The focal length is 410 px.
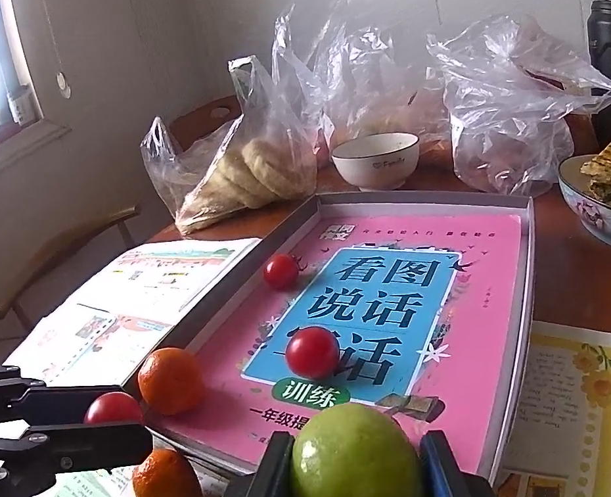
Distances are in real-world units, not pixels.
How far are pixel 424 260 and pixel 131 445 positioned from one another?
26.1cm

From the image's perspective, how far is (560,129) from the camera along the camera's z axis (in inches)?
14.69

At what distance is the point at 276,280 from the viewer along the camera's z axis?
1.087 ft

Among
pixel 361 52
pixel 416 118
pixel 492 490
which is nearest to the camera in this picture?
pixel 492 490

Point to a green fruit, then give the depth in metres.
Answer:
(359, 486), 0.084 metres

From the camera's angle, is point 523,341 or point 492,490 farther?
point 523,341

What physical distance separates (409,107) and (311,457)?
20.70 inches

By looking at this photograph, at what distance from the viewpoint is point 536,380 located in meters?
0.20

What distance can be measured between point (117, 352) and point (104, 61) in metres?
1.11

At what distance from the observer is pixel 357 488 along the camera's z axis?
8.4 centimetres

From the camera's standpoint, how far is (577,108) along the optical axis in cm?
31.7

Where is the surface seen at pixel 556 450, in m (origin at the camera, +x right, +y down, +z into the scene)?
(0.125, 0.096, 0.154)

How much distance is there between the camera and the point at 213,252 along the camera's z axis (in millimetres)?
481

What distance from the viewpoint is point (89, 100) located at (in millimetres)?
1052

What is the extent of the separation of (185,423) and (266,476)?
16.5 centimetres

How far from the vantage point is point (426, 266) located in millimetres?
314

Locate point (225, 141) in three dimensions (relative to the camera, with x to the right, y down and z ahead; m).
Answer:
(-0.102, -0.138, 0.498)

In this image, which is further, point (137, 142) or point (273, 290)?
point (137, 142)
